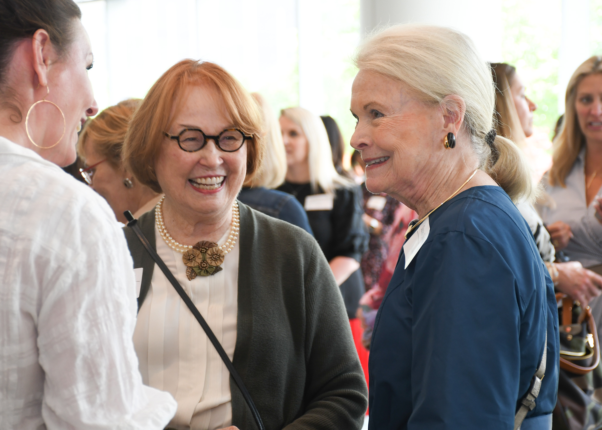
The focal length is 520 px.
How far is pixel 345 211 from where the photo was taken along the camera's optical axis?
12.1 ft

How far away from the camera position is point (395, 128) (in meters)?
1.32

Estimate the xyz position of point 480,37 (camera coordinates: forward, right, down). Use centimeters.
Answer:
(467, 160, -158)

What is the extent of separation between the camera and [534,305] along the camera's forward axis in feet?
3.75

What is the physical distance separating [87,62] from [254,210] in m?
0.82

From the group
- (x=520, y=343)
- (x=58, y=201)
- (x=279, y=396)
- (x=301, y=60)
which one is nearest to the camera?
(x=58, y=201)

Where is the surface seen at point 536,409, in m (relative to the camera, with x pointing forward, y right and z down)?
(1.24, 0.56, 0.46)

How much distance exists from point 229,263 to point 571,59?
5.87 meters

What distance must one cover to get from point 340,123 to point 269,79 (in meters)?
1.21

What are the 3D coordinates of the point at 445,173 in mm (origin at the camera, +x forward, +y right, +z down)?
(1313, 361, -104)

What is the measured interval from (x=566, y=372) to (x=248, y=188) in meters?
1.75

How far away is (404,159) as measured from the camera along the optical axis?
4.35ft

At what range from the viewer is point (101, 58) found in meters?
8.44

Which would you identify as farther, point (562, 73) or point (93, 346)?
point (562, 73)

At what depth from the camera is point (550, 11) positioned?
20.0 ft

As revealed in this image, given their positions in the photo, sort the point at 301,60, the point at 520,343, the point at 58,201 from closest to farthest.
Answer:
the point at 58,201 → the point at 520,343 → the point at 301,60

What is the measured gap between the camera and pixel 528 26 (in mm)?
6176

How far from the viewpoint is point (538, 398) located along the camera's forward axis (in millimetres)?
1236

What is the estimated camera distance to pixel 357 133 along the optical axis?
1.42m

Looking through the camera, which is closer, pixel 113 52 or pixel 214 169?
pixel 214 169

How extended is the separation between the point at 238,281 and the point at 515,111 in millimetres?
1575

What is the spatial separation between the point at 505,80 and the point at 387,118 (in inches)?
55.1

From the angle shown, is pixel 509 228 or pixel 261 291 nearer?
pixel 509 228
